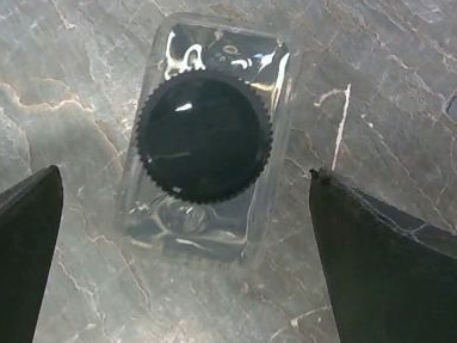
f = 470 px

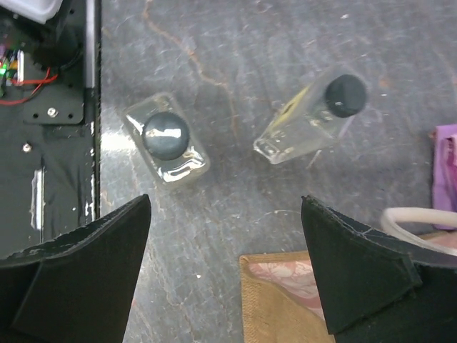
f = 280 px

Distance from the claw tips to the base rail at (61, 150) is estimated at 29.6 centimeters.
